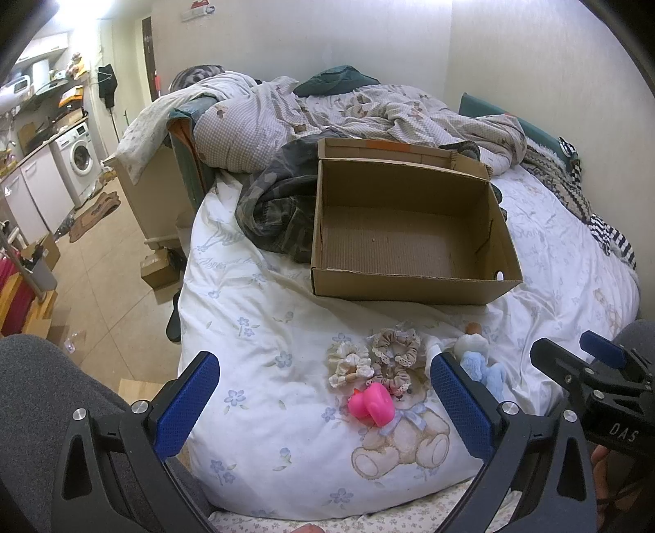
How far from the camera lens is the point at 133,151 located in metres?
0.572

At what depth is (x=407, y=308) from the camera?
0.336 m

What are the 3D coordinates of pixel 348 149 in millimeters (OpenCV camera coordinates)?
(50, -277, 487)

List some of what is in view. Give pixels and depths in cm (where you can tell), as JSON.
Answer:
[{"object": "washing machine", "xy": [82, 158]}, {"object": "empty cardboard box", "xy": [409, 282], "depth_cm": 28.0}, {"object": "orange-tan roll", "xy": [473, 328], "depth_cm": 31.3}, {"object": "white floral duvet", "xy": [266, 328], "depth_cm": 31.3}]

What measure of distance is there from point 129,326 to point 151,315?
12.2cm

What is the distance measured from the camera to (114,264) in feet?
3.430

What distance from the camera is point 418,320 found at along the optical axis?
32.4 cm

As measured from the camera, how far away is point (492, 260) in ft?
1.110

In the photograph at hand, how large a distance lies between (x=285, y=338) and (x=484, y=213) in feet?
1.227

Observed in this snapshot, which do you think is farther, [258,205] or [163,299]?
[163,299]

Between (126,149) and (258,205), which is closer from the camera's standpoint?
(258,205)

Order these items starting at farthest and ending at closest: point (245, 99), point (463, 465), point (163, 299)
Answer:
point (163, 299), point (245, 99), point (463, 465)

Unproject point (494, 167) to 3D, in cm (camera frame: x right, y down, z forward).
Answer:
(58.7, -38.6, 66.7)

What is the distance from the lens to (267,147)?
51.4cm

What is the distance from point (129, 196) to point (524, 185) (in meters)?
1.539

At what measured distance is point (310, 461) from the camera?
207 millimetres

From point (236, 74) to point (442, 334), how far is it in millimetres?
1371

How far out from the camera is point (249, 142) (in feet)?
1.616
